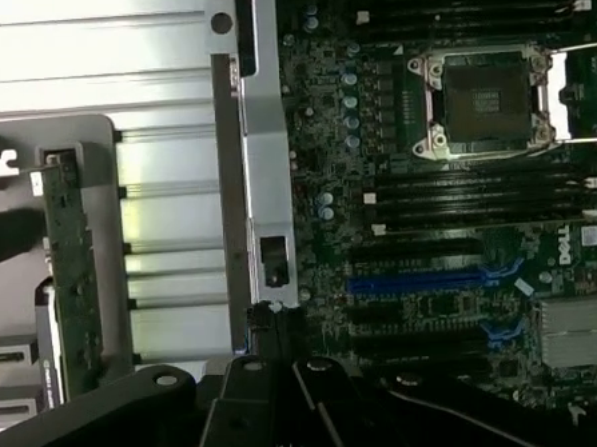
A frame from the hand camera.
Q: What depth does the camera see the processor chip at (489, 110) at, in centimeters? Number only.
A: 34.8
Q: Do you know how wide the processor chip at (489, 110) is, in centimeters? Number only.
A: 5.7
